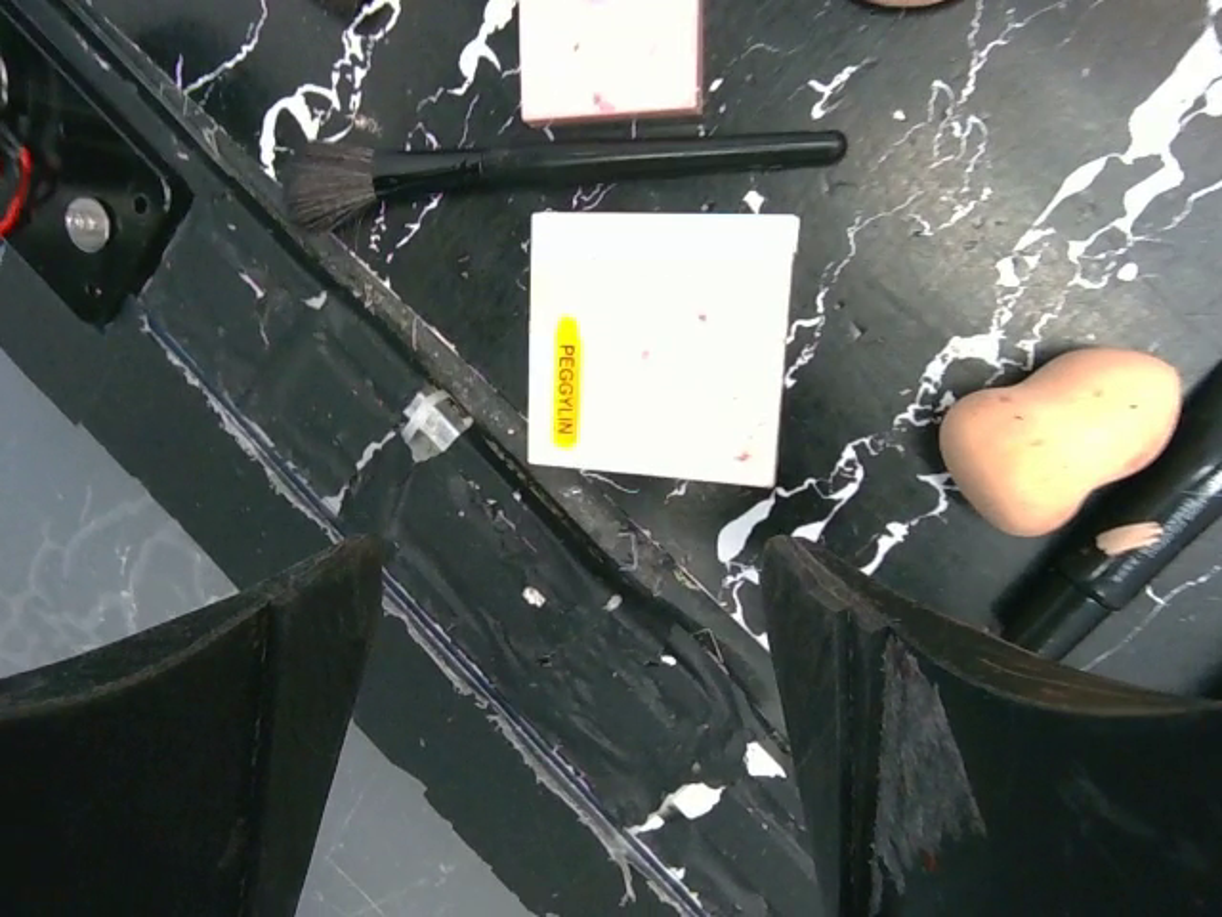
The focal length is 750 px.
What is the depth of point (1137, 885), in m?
0.054
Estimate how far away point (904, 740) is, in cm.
8.4
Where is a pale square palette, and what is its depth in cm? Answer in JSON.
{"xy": [659, 310], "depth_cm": 21.4}
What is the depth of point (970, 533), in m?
0.215
